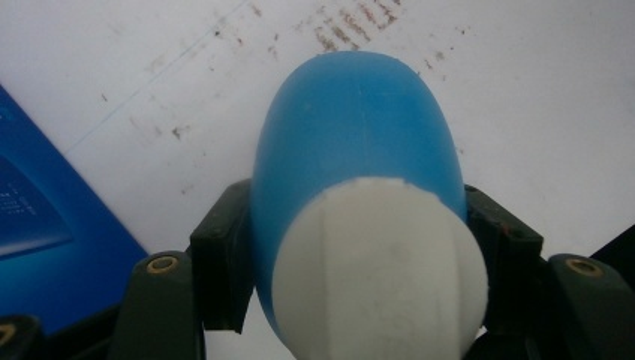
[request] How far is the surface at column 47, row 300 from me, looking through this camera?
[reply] 15.5 centimetres
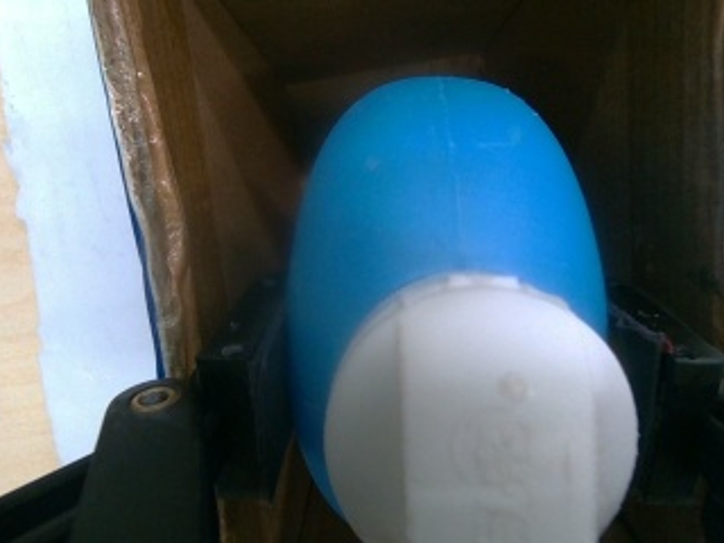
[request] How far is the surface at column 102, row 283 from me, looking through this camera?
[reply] 25.3 centimetres
